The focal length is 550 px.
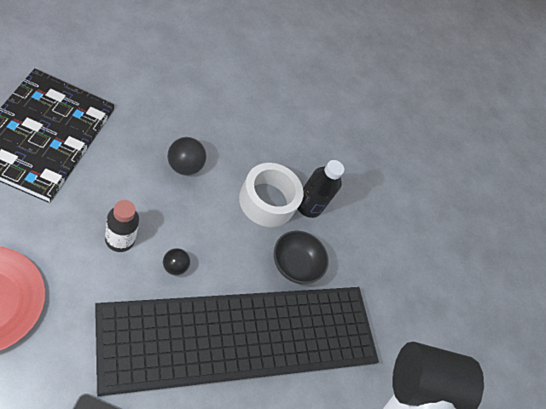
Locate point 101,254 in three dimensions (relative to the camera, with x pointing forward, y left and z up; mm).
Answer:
(850, 266, -77)

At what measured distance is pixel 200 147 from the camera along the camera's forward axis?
3.056 ft

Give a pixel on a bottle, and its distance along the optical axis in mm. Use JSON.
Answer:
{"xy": [121, 227], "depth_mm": 800}

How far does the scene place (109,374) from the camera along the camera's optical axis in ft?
2.463

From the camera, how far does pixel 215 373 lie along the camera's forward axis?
794 millimetres

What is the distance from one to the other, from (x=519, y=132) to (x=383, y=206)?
47.8 cm

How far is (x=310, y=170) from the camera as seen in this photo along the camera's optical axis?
1.060m

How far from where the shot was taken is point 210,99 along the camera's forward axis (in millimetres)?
1074

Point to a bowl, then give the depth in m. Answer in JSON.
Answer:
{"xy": [300, 257], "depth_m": 0.950}

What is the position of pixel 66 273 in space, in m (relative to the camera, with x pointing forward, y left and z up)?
(0.819, 0.308, -0.104)

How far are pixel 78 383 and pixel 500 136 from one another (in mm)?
1040

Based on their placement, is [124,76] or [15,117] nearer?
[15,117]

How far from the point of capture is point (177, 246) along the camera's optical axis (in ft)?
2.937

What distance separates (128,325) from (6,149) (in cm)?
34.8

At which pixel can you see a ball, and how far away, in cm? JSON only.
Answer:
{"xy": [176, 262], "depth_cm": 83.7}

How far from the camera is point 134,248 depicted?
2.860 feet

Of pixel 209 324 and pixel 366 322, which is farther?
pixel 366 322

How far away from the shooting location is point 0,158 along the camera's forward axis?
0.862 m

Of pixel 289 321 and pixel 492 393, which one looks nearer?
pixel 289 321

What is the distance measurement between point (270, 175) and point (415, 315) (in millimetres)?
357
